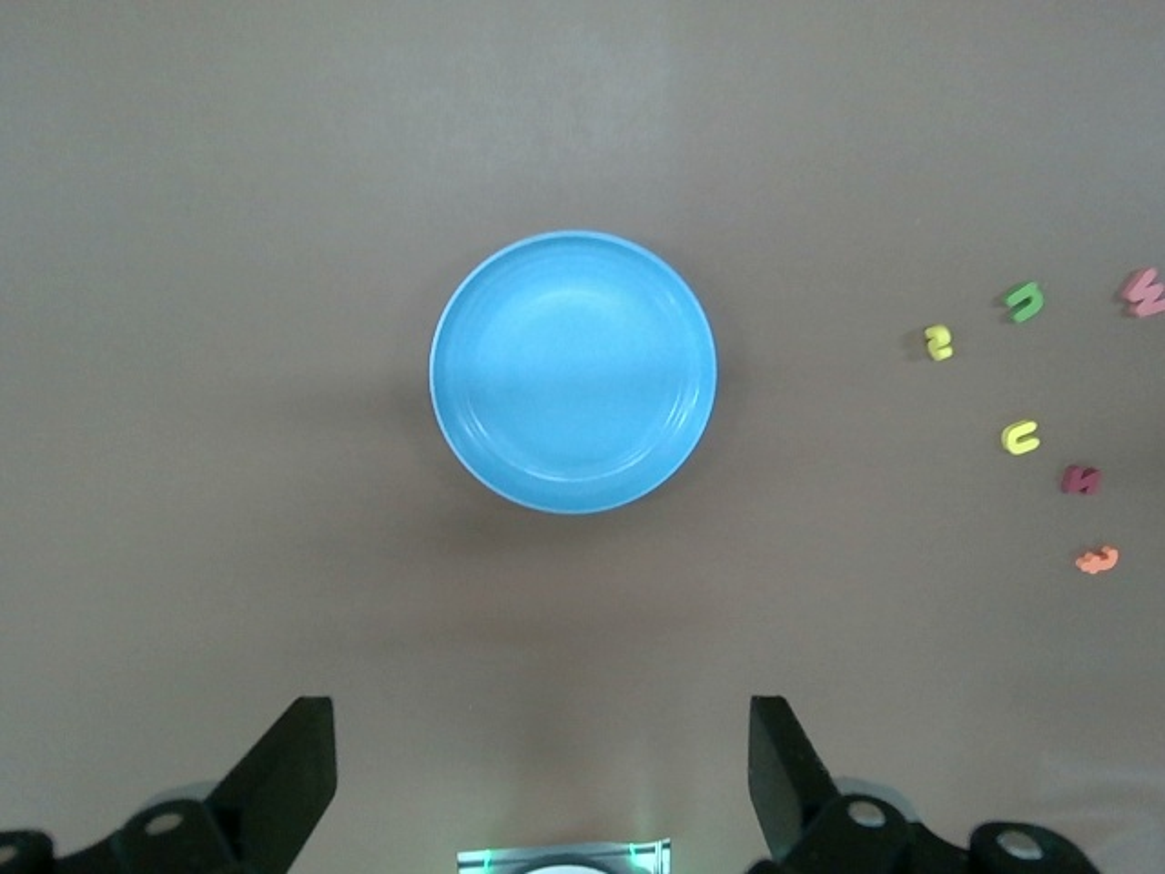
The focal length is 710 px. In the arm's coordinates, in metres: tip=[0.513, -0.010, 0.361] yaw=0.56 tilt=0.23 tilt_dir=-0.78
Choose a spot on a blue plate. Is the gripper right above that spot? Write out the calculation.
Blue plate: at (572, 365)
Where the gripper would land: (545, 378)
Offset right in the image ≈ 0.020 m
Offset up in the image ≈ 0.009 m
Image right, in the arm's axes = (cos(yaw), sin(yaw)) = (cos(0.56), sin(0.56)) = (0.847, 0.531)
Image up, in the arm's axes = (-sin(yaw), cos(yaw)) = (-0.531, 0.847)
Move = offset right × image right + offset up × image up = 0.020 × (0.847, 0.531) + 0.009 × (-0.531, 0.847) = (0.012, 0.018) m
Goal = tip + move = (0.513, -0.010) + (0.012, 0.018) = (0.525, 0.008) m
Length of the move = √(0.012² + 0.018²) = 0.022 m
Lined up (within 0.02 m)? 0.022 ≥ 0.02, so no
